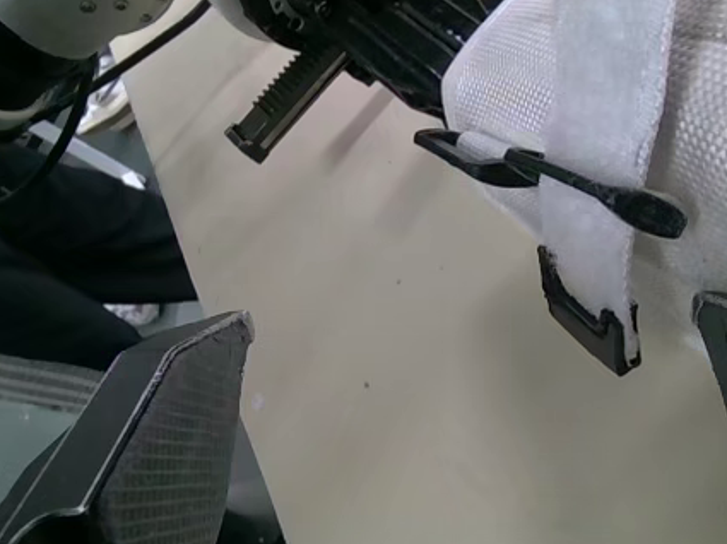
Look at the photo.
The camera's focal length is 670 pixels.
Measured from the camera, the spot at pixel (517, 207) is 13.0 centimeters away.
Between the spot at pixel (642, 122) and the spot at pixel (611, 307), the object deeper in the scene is the spot at pixel (611, 307).
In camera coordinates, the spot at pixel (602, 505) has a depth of 13.8 centimeters.
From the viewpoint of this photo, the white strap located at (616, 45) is 8.7 centimeters away.
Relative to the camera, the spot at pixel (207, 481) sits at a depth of 8.3 centimeters.
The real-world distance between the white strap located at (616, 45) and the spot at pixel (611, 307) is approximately 4.2 centimeters.
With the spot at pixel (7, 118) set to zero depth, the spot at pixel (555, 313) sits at -16.2 centimeters.
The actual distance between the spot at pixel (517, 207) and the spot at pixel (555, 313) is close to 2.2 centimeters.
